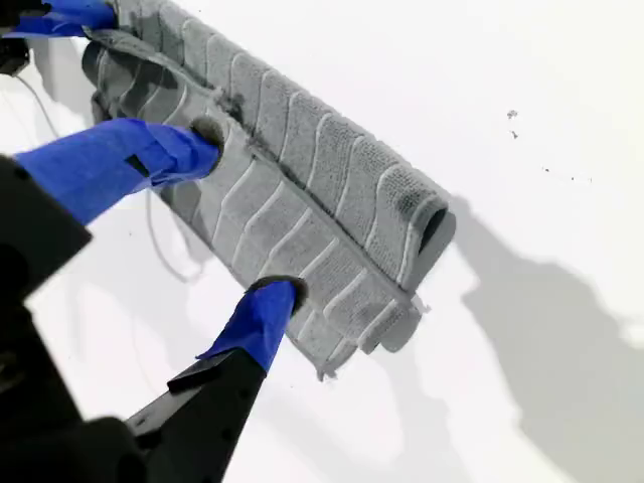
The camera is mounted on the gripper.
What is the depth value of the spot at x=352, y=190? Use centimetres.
22 centimetres or so.
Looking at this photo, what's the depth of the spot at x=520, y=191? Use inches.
That's 7 inches.
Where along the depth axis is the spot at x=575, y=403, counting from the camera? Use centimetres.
Its depth is about 19 centimetres.
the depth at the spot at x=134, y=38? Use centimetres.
31 centimetres.
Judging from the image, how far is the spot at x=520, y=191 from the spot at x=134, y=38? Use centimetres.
Estimated: 26 centimetres.
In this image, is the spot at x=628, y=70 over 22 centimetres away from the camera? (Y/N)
N
